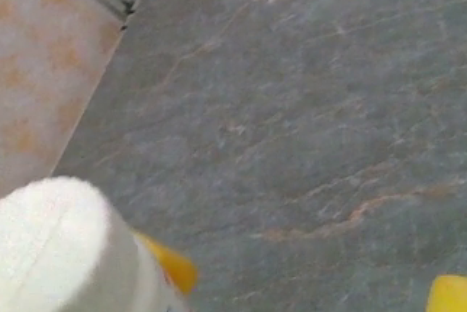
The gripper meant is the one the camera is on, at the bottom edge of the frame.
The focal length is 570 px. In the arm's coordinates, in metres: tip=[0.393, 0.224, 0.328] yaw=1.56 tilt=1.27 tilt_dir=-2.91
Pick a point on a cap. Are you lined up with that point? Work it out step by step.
Cap: pixel (51, 276)
Going straight down, the gripper lands: below the picture
Error right in the picture ≈ -0.036 m
Error up in the picture ≈ 0.014 m
Picture right, in the arm's axes = (cos(yaw), sin(yaw)) = (cos(1.56), sin(1.56)) = (0.011, 1.000)
Picture up, in the arm's axes = (-sin(yaw), cos(yaw)) = (-1.000, 0.011)
Move = error right * picture right + error up * picture up = -0.036 * (0.011, 1.000) + 0.014 * (-1.000, 0.011) = (-0.014, -0.036) m
New position = tip + move = (0.393, 0.224) + (-0.014, -0.036) = (0.379, 0.188) m
Distance to move = sqrt((-0.014)^2 + (-0.036)^2) = 0.039 m
Lined up (within 0.02 m)? 0.039 >= 0.02, so no
